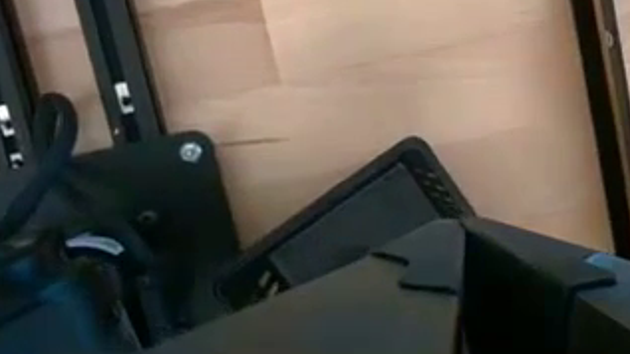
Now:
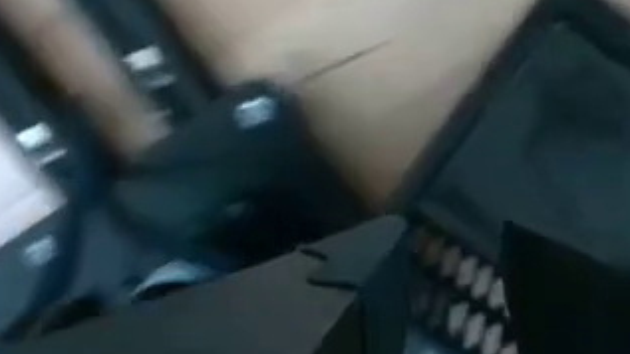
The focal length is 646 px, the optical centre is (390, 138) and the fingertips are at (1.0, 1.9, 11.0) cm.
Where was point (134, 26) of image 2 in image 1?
[123, 64]
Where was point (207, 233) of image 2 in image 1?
[129, 226]
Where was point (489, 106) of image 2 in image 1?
[335, 206]
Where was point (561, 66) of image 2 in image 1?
[392, 193]
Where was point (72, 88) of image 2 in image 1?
[47, 88]
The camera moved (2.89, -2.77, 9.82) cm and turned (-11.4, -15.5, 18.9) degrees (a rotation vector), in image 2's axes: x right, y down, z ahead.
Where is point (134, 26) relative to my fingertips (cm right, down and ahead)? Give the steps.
Same point in image 1: (123, 64)
Lens distortion: small
Corrected for the turn = (123, 64) rotated by (11.4, 15.5, -18.9) degrees = (275, 2)
Disparity in x = 275 − 134 = 141 px
Pixels from centre = 275 − 390 = -115 px
Depth = (focal length × move right − pixels from centre × move ahead) ÷ disparity = (646 × 2.89 − (-115) × 9.82) ÷ 141 = (1866.94 − (-1129.3)) ÷ 141 = 2996.24 ÷ 141 = 21.2 cm
Right of the camera = (x − centre x) × depth ÷ focal length = (134 − 390) × 21.2 ÷ 646 = -8.4 cm
Down from the camera = (y − centre y) × depth ÷ focal length = (26 − 138) × 21.2 ÷ 646 = -3.7 cm
From the fingertips = (right, down, depth) − fingertips = (-8.4, -3.7, 21.2) − (1.0, 1.9, 11.0) = (-9.4, -5.6, 10.2) cm
Between the fingers? no
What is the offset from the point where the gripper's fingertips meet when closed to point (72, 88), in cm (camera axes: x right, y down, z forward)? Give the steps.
Same point in image 1: (47, 88)
Lens distortion: small
Corrected for the turn = (47, 88) rotated by (11.4, 15.5, -18.9) degrees = (223, 47)
Disparity in x = 223 − 72 = 151 px
Pixels from centre = 223 − 390 = -167 px
Depth = (focal length × move right − pixels from centre × move ahead) ÷ disparity = (646 × 2.89 − (-167) × 9.82) ÷ 151 = (1866.94 − (-1639.94)) ÷ 151 = 3506.88 ÷ 151 = 23.2 cm
Right of the camera = (x − centre x) × depth ÷ focal length = (72 − 390) × 23.2 ÷ 646 = -11.4 cm
Down from the camera = (y − centre y) × depth ÷ focal length = (88 − 138) × 23.2 ÷ 646 = -1.8 cm
From the fingertips = (right, down, depth) − fingertips = (-11.4, -1.8, 23.2) − (1.0, 1.9, 11.0) = (-12.4, -3.7, 12.2) cm
Between the fingers? no
